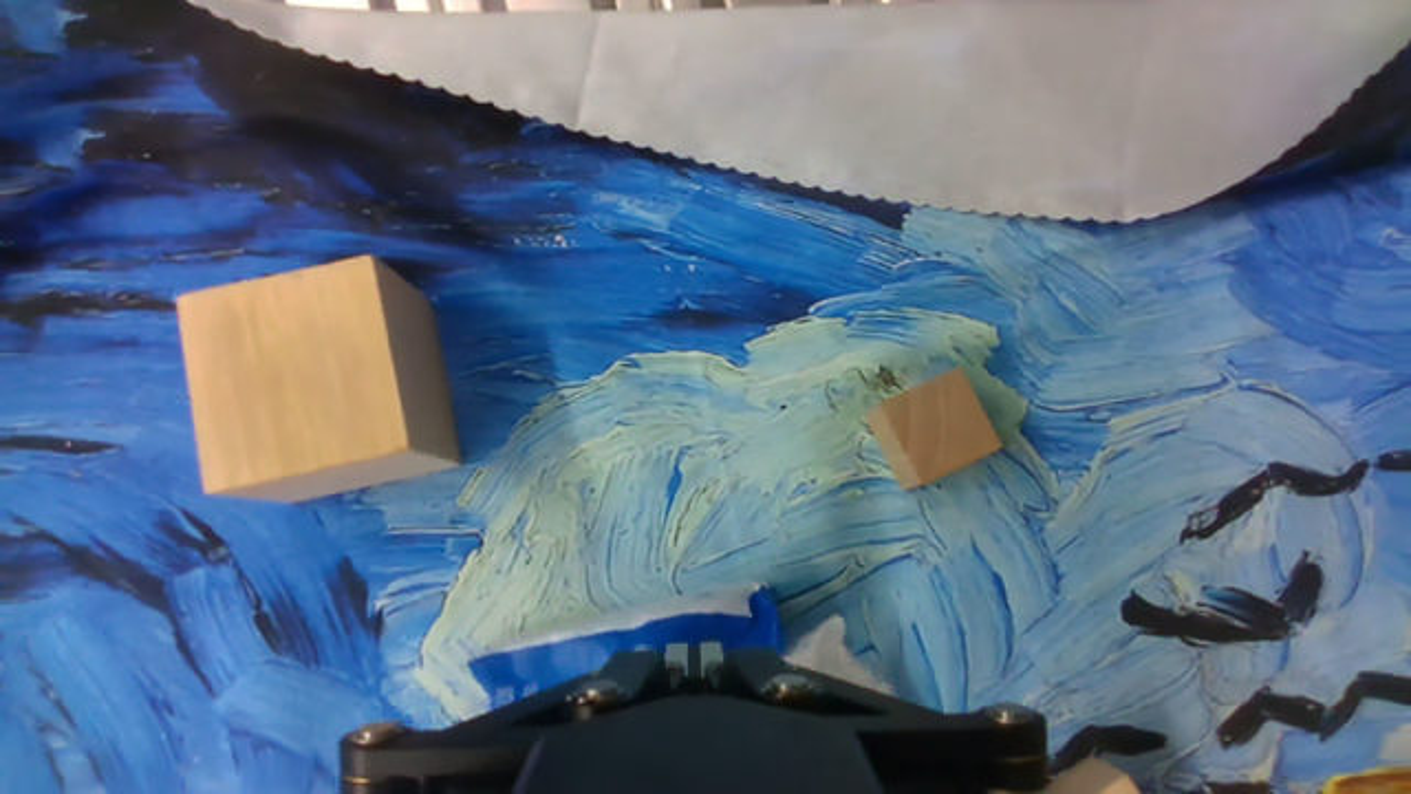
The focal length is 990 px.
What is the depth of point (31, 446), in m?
0.33
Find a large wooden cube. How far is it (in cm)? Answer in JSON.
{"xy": [311, 349], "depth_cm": 28.6}
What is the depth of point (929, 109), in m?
0.35
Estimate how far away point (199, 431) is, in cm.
28.2
